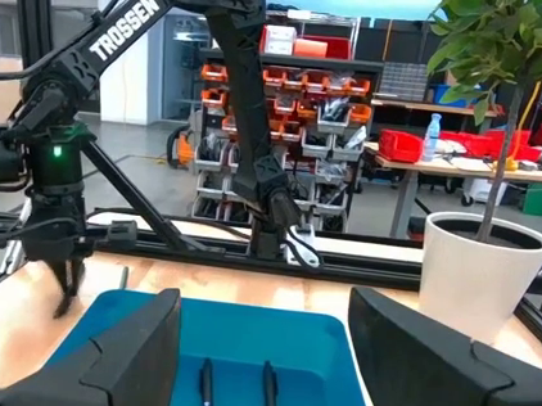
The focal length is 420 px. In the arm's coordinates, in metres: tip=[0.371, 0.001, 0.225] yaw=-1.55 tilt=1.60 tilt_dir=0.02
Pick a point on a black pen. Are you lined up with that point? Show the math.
Black pen: at (206, 378)
Where the gripper would land if lowered vertically: below the picture
Gap right in the picture ≈ -0.014 m
Gap up in the picture ≈ 0.243 m
Picture right, in the arm's axes = (cos(yaw), sin(yaw)) = (cos(-1.55), sin(-1.55)) = (0.021, -1.000)
Picture up, in the arm's axes = (-sin(yaw), cos(yaw)) = (1.000, 0.021)
Move = gap right * picture right + gap up * picture up = -0.014 * (0.021, -1.000) + 0.243 * (1.000, 0.021) = (0.243, 0.019) m
New position = tip + move = (0.371, 0.001) + (0.243, 0.019) = (0.614, 0.020) m
Length of the move = sqrt(0.243^2 + 0.019^2) = 0.244 m
Lined up (within 0.02 m)? 0.244 >= 0.02, so no
